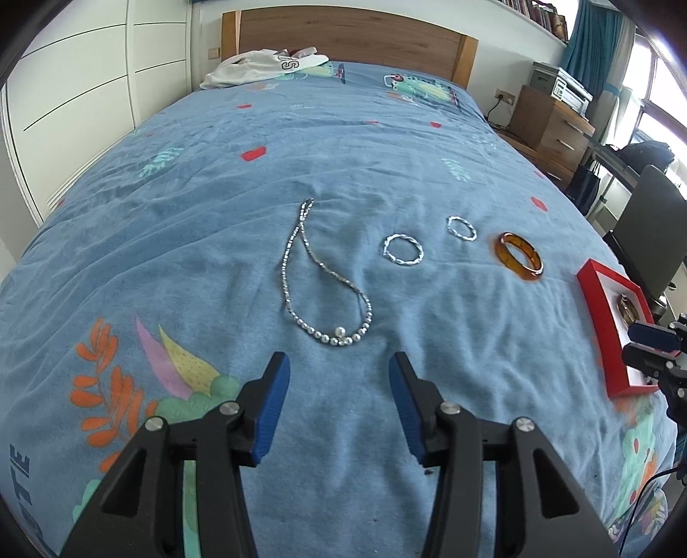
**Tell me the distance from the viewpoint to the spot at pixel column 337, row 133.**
0.430 m

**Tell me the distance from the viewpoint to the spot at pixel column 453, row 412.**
0.072 m

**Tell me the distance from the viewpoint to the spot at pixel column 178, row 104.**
0.673 m

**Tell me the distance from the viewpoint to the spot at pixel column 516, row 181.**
0.463 m

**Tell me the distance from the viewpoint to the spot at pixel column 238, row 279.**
0.208 m

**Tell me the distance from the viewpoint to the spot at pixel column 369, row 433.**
0.154 m

